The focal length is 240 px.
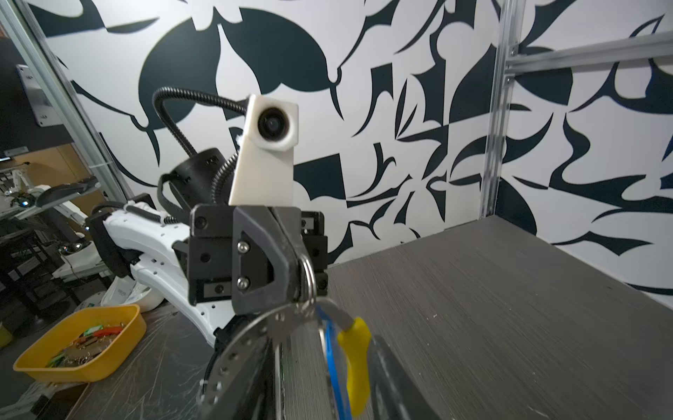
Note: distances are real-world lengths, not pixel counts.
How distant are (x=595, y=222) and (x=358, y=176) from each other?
0.544 metres

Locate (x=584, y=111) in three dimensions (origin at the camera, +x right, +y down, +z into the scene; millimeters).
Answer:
(561, -201, 502)

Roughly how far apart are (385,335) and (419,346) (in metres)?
0.067

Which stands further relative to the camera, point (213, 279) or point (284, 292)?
point (213, 279)

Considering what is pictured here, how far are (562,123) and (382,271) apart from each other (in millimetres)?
529

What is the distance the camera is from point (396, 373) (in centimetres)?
6.8

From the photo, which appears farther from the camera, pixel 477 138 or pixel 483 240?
pixel 477 138

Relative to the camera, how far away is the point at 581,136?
51.7cm

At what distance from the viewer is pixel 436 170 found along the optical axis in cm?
72.9

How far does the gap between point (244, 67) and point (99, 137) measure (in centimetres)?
35.7

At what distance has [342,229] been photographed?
75.1 centimetres

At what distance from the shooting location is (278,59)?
21.15 inches

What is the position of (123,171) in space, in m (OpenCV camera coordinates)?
(-0.474, -0.092, 0.570)

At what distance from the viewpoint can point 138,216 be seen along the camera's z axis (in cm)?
37.3

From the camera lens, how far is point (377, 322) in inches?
20.34

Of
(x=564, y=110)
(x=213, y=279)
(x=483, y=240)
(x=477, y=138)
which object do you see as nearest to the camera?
(x=213, y=279)

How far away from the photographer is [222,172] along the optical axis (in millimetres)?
209
